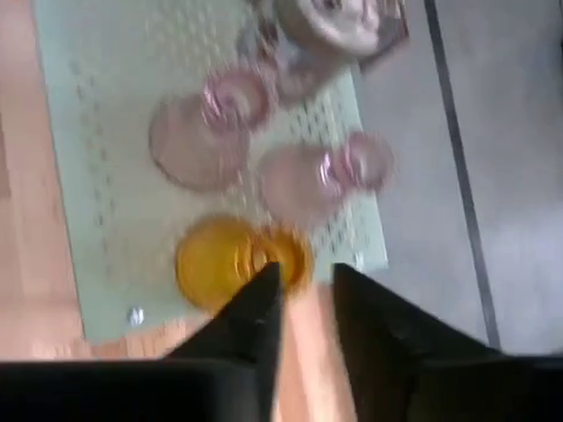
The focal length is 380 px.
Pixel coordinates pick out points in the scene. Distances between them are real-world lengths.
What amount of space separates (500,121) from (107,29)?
2190mm

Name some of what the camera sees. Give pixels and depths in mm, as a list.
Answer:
- amber holder [241,258]: 221 mm

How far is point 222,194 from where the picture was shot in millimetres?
268

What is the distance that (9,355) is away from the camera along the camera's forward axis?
1.079 ft

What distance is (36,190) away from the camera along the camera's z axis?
352 millimetres

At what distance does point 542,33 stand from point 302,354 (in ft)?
8.730

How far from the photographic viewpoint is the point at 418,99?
5.828ft

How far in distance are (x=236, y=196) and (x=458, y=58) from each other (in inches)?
80.47

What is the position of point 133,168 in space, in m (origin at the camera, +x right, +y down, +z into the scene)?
(-0.096, -0.028, 0.245)

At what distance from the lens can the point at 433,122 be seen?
1802 mm

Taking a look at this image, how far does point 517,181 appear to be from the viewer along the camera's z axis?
1.997 meters

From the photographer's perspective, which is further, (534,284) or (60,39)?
(534,284)

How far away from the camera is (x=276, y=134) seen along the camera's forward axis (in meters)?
0.292

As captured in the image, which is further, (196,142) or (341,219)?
(341,219)

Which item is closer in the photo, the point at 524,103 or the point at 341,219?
the point at 341,219

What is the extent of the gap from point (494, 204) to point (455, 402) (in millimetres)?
2120

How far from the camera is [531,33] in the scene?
221.5 centimetres

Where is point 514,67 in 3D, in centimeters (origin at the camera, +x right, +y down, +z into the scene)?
(129.0, -79.7, 211.3)
